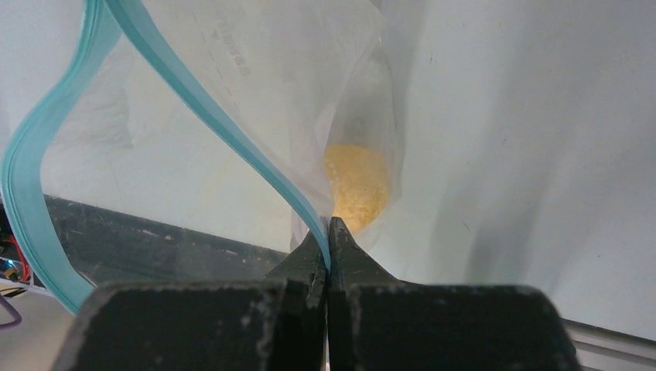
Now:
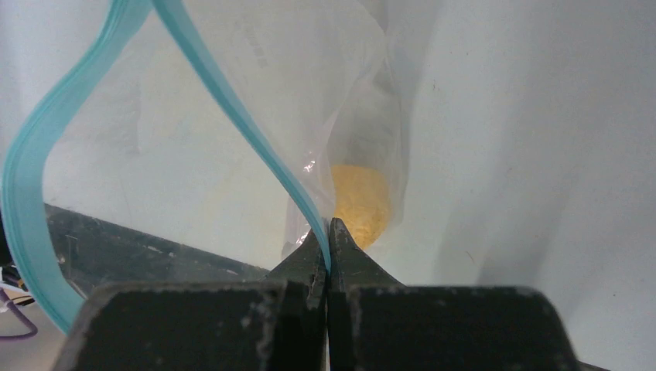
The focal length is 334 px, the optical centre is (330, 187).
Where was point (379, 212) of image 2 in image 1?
[378, 187]
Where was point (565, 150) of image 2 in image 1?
[554, 120]
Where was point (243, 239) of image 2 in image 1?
[244, 221]
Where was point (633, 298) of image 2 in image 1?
[616, 258]
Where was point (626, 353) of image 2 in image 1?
[609, 308]
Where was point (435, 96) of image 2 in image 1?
[429, 71]
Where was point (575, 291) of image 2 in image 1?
[564, 254]
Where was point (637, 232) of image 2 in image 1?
[620, 196]
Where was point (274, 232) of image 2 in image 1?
[275, 212]
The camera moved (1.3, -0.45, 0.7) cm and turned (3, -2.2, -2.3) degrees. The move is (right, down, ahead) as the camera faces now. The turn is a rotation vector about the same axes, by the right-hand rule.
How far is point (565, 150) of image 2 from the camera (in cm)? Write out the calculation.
Same point in image 1: (554, 120)
Lens distortion: small
Without the rotation = (554, 120) rotated by (-3, 2.2, 2.3) degrees = (573, 146)
Parallax in x = 573 - 565 = 8 px, too small to triangulate
Depth ≈ 29.7 cm
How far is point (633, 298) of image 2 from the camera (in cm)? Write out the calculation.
Same point in image 1: (616, 258)
Lens distortion: small
Without the rotation = (616, 258) rotated by (-3, 2.2, 2.3) degrees = (640, 292)
Parallax in x = 640 - 633 = 7 px, too small to triangulate
Depth ≈ 31.3 cm
